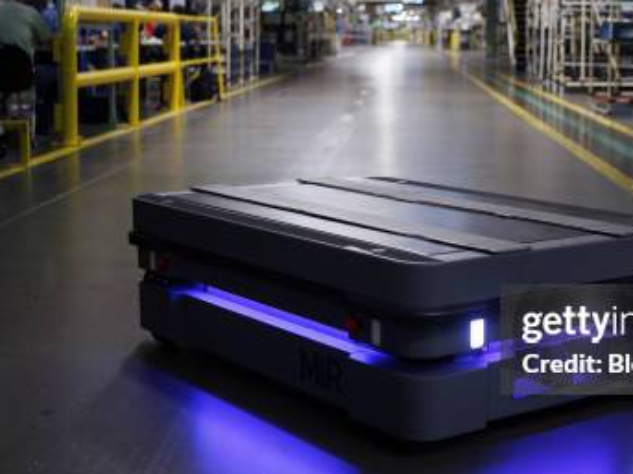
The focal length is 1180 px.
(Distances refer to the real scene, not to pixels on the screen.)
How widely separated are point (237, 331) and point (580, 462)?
4.33 feet

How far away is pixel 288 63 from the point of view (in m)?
43.7

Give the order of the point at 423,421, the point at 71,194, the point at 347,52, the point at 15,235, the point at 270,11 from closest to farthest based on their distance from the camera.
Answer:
the point at 423,421
the point at 15,235
the point at 71,194
the point at 270,11
the point at 347,52

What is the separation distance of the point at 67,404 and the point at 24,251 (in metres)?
2.91

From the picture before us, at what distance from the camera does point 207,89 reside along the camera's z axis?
67.1 ft

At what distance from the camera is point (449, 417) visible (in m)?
3.42

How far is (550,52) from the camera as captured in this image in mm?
24197

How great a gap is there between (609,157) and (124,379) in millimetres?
7972

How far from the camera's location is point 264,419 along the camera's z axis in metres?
3.79

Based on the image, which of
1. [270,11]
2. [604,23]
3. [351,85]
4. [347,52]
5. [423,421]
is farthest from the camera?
[347,52]

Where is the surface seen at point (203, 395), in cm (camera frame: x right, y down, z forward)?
(-38, 54, 409)

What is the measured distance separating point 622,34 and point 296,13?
26332mm

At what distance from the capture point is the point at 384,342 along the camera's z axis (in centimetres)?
343

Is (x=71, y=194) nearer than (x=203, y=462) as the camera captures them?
No

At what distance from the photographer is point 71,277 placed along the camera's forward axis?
6055 mm

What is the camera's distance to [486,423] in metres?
3.56

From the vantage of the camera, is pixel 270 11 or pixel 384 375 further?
pixel 270 11

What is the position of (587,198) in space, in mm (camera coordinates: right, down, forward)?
(1997, -285, 8589)

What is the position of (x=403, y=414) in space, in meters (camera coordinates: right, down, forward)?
(0.25, 0.51, 3.37)

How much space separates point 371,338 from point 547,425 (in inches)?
26.7

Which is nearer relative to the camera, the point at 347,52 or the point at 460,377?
the point at 460,377

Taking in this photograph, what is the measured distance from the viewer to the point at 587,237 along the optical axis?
377 cm

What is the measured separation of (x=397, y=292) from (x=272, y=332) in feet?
2.45
